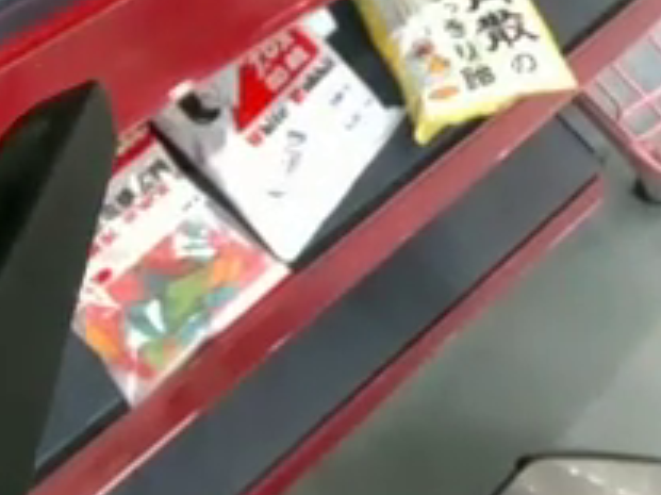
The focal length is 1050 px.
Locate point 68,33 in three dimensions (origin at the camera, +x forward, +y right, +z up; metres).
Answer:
(0.251, -0.061, 0.051)

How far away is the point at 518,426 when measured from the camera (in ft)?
4.086

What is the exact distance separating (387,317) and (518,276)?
7.41 inches

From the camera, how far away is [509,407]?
1.251 m

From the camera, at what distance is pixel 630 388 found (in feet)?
4.212

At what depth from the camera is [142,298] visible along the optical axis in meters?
0.625

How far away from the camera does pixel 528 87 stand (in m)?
0.726

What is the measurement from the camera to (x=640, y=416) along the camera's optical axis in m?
1.275

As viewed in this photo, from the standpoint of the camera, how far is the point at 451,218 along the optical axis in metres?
1.123

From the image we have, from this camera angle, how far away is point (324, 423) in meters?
1.051

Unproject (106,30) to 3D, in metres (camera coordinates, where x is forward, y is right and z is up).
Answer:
(0.256, -0.054, 0.053)

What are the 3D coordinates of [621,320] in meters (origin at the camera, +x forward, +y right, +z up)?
(1.310, 0.369, -0.094)

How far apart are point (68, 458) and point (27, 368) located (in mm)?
538

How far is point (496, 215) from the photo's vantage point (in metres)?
1.130
